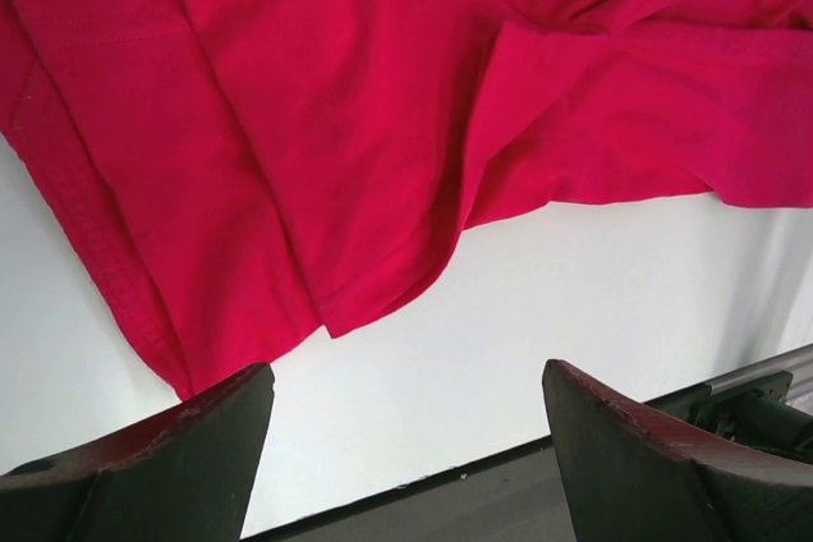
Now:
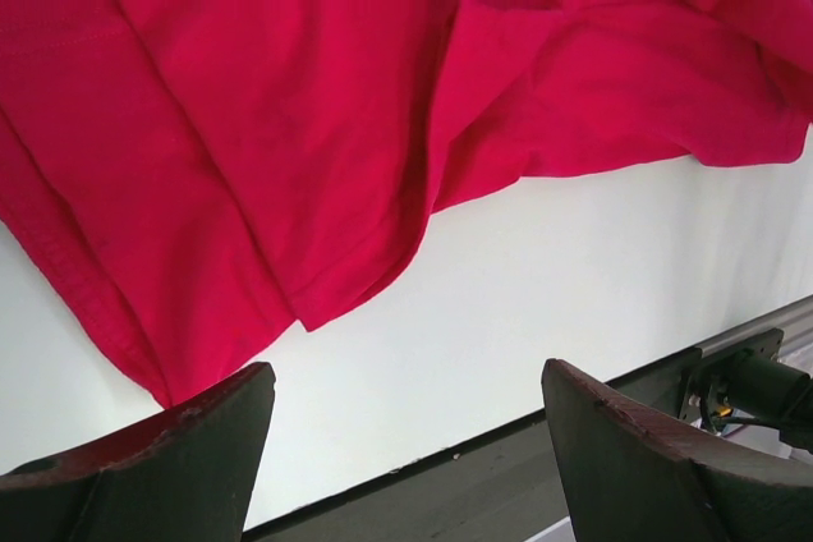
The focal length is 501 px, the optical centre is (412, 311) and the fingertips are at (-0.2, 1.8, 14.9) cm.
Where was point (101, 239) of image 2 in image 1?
[142, 231]
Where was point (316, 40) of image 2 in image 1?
[366, 52]
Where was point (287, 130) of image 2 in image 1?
[331, 137]
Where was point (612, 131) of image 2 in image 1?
[641, 162]
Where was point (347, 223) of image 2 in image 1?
[380, 233]
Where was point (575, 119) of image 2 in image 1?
[606, 148]
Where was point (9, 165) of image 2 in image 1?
[63, 152]
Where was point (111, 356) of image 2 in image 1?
[138, 347]
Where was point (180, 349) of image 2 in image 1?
[207, 346]
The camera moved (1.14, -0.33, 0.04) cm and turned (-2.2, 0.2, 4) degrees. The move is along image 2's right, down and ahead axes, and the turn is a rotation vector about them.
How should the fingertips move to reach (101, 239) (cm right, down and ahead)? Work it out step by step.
Match in image 1: (142, 231)
Lens distortion: small
Without the rotation = (142, 231) rotated by (2.2, -0.2, -4) degrees = (132, 230)
Parallax in x = 132 − 101 = 31 px
Pixels from centre = 132 − 412 = -280 px
Depth = (focal length × move right − pixels from centre × move ahead) / parallax = (501 × 1.14 − (-280) × 0.04) / 31 = (571.14 − (-11.2)) / 31 = 582.34 / 31 = 18.8 cm
Right of the camera = (x − centre x) × depth / focal length = (101 − 412) × 18.8 / 501 = -11.7 cm
Down from the camera = (y − centre y) × depth / focal length = (239 − 311) × 18.8 / 501 = -2.7 cm
From the fingertips = (right, down, depth) − fingertips = (-11.7, -2.7, 18.8) − (-0.2, 1.8, 14.9) = (-11.5, -4.5, 3.9) cm
Would the fingertips close on that exact spot? no
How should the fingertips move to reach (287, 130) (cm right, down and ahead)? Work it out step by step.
Match in image 1: (331, 137)
Lens distortion: small
Without the rotation = (331, 137) rotated by (2.2, -0.2, -4) degrees = (315, 121)
Parallax in x = 315 − 287 = 28 px
Pixels from centre = 315 − 412 = -97 px
Depth = (focal length × move right − pixels from centre × move ahead) / parallax = (501 × 1.14 − (-97) × 0.04) / 28 = (571.14 − (-3.88)) / 28 = 575.02 / 28 = 20.5 cm
Right of the camera = (x − centre x) × depth / focal length = (287 − 412) × 20.5 / 501 = -5.1 cm
Down from the camera = (y − centre y) × depth / focal length = (130 − 311) × 20.5 / 501 = -7.4 cm
From the fingertips = (right, down, depth) − fingertips = (-5.1, -7.4, 20.5) − (-0.2, 1.8, 14.9) = (-4.9, -9.2, 5.6) cm
Would the fingertips close on that exact spot? no
